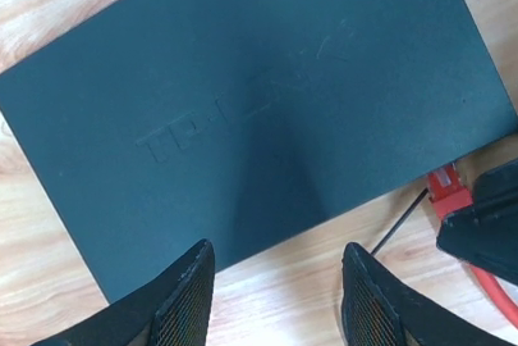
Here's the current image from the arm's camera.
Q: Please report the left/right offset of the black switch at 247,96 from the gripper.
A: 1.0 cm to the left.
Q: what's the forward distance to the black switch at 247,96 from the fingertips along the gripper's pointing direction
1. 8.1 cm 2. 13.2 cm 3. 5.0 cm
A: 3. 5.0 cm
